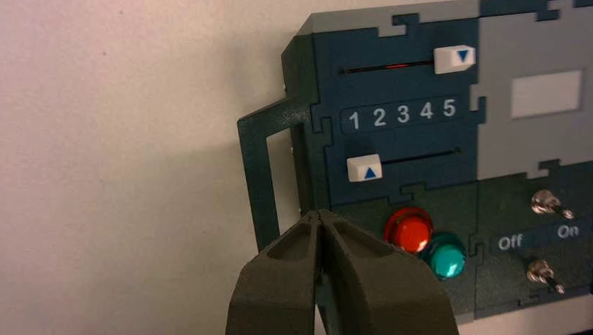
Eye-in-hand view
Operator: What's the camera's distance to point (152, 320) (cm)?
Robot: 28.7 cm
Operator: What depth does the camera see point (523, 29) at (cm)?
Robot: 18.7 cm
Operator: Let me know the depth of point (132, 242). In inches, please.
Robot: 10.5 in
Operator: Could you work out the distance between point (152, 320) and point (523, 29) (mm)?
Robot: 367 mm
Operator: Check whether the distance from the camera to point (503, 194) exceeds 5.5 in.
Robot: Yes
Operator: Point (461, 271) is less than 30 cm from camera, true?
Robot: Yes
